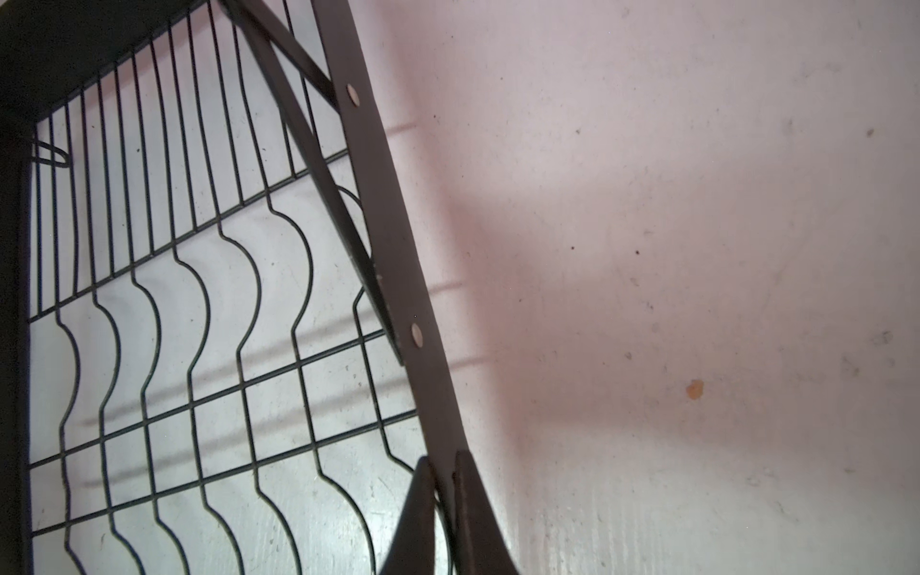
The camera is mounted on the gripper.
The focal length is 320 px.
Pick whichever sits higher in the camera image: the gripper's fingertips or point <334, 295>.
Point <334, 295>
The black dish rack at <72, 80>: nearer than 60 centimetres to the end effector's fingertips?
Yes
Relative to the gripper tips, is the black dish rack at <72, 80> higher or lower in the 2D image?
Higher
